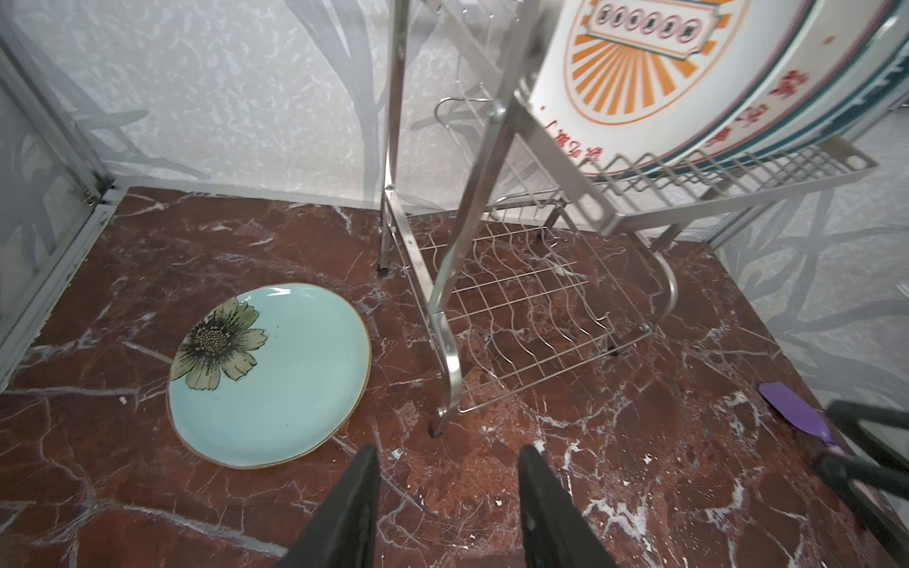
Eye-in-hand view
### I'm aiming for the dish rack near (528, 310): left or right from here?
Right.

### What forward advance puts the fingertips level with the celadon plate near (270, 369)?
Approx. 22.6 cm.

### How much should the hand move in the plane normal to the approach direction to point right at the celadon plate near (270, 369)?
20.6 cm left and 15.9 cm down.

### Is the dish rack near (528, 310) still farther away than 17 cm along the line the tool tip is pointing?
Yes.

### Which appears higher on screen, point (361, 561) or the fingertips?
The fingertips.

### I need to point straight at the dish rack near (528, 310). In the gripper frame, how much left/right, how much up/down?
12.7 cm right and 17.9 cm down.

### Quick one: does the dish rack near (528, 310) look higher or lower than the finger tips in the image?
Higher.

